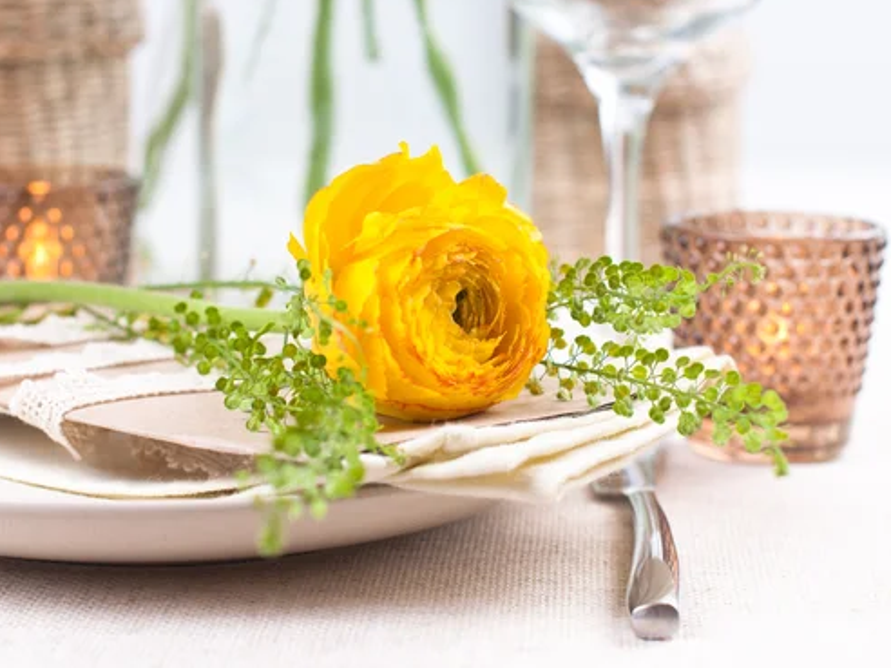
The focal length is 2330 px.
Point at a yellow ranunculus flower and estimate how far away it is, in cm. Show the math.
Pixel: (428, 286)
Endpoints: (352, 171), (504, 399)
Apparent span = √((504 - 352)² + (399 - 171)²) = 274 px
Physical span ≈ 6.4 cm
Distance from the camera = focal length × physical span / apparent span = 2330 × 6.4 / 274 = 54.4 cm
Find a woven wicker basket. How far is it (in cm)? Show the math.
Pixel: (669, 147)
Endpoints: (533, 196), (745, 82)
Apparent span = √((745 - 533)² + (196 - 82)²) = 241 px
Physical span ≈ 10.5 cm
Distance from the camera = focal length × physical span / apparent span = 2330 × 10.5 / 241 = 101.5 cm
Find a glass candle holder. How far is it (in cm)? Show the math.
Pixel: (786, 315)
Endpoints: (756, 212), (832, 458)
Apparent span = √((832 - 756)² + (458 - 212)²) = 257 px
Physical span ≈ 7.3 cm
Distance from the camera = focal length × physical span / apparent span = 2330 × 7.3 / 257 = 66.2 cm
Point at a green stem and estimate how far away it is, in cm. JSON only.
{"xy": [180, 89], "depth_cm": 86.4}
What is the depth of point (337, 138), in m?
0.794
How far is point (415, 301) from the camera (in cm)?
53.2
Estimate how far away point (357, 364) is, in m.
0.531
